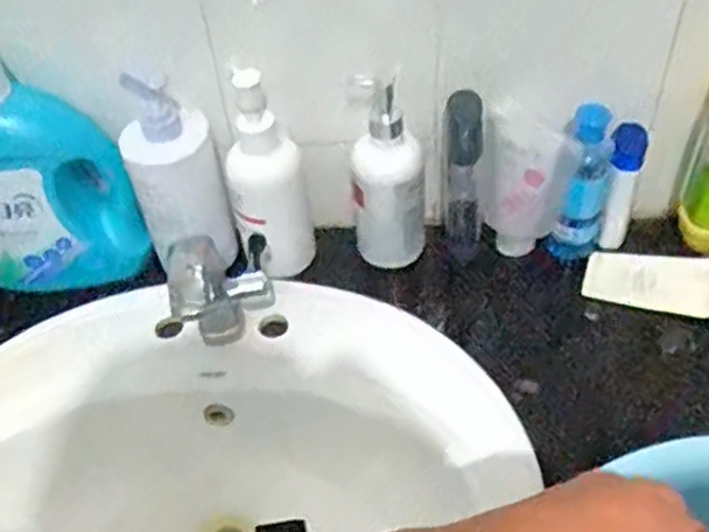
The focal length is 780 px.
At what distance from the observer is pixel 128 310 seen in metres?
0.724

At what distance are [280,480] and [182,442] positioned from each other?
0.096 metres

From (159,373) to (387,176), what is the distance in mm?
275

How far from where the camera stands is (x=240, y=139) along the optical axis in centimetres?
66.3

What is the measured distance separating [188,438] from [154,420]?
0.035 meters

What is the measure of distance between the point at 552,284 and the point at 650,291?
0.291ft

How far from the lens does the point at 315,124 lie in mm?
699

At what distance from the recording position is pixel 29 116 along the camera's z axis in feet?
2.057

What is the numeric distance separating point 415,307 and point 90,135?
13.92 inches

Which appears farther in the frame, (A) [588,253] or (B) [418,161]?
(A) [588,253]

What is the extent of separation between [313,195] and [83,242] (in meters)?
0.225

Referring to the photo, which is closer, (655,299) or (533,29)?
(533,29)

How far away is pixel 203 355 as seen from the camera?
2.307 feet

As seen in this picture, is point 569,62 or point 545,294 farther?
point 545,294

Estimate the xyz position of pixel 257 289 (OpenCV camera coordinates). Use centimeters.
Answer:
(-8.7, 2.1, 69.1)

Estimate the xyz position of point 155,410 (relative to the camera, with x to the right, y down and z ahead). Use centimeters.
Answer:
(-18.1, 13.1, 70.2)

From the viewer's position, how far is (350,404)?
2.236 feet

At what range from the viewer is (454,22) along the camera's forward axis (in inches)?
25.15

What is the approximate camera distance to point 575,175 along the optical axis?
2.281ft

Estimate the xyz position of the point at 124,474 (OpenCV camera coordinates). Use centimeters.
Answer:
(-20.6, 18.6, 68.8)

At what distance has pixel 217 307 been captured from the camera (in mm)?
692
